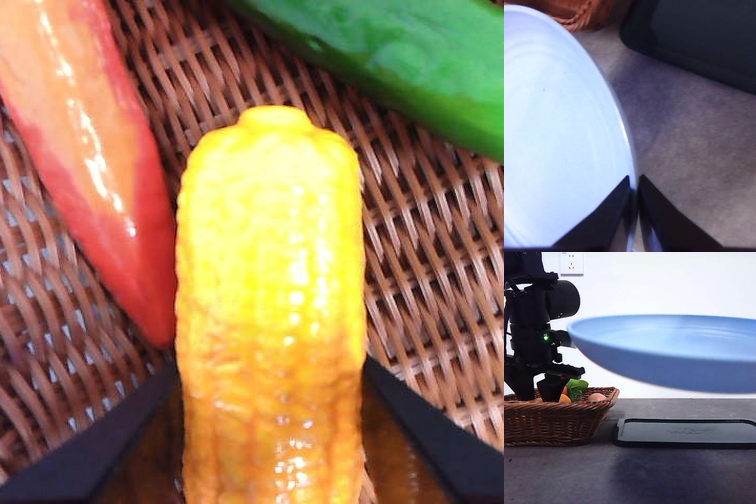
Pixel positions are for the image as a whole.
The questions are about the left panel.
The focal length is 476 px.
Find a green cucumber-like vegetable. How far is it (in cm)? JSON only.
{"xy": [433, 74], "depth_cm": 11.0}
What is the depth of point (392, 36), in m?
0.11
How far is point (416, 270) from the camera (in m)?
0.14
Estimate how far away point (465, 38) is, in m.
0.11
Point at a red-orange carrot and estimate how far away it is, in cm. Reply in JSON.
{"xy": [88, 157], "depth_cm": 12.1}
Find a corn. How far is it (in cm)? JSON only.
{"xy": [271, 316], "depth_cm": 9.2}
